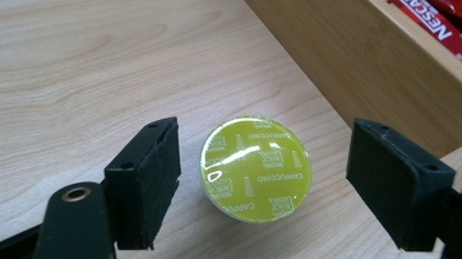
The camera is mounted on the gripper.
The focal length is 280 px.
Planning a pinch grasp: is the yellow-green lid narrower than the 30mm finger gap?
no
